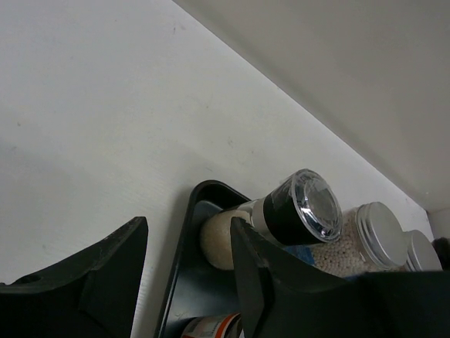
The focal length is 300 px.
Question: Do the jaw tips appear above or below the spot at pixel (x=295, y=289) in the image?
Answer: above

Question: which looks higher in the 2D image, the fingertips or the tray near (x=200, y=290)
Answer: the fingertips

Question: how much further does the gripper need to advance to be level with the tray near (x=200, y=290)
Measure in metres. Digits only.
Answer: 0.03

